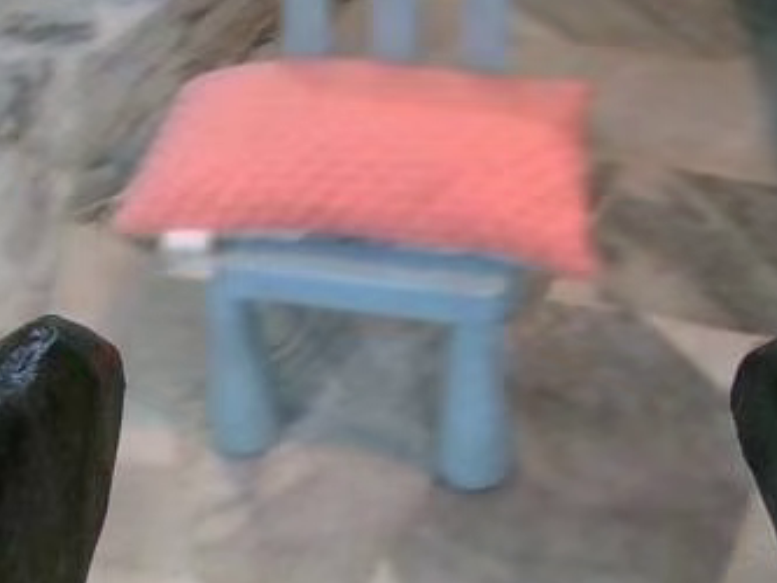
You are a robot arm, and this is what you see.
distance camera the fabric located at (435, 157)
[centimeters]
around 85.4 cm
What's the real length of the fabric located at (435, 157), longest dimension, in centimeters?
around 40.4 cm
